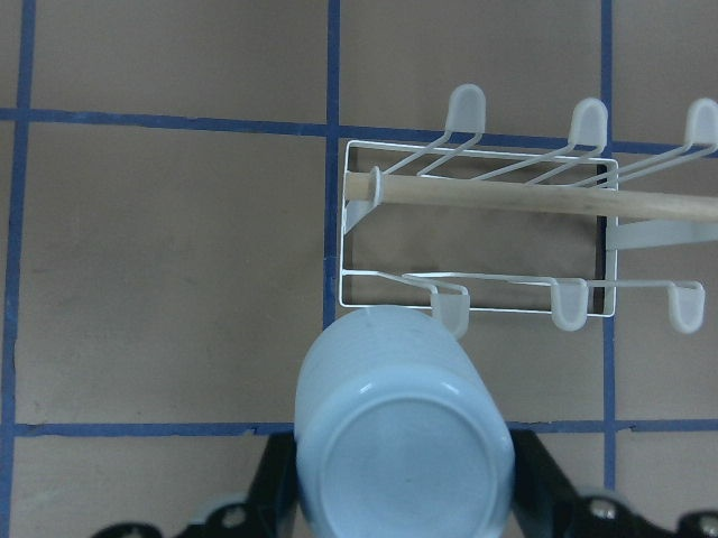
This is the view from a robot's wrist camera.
**Measure pixel [700, 361] to pixel [659, 95], straight line. I need it in millimetres.**
235

**Depth of pixel [356, 446] from the viewer (millimetres)?**
133

**Range to pixel [700, 361] (millimetres)?**
449

**Tell me the distance from the viewpoint to pixel [499, 214]. I need it in millimetres.**
434

**distance camera pixel [131, 356]
I need it in millimetres.**
397

**Let me know the depth of pixel [201, 26]. I need it in millimetres.**
412

**Looking at this photo, what's the depth of pixel [659, 95] (millimetres)?**
454

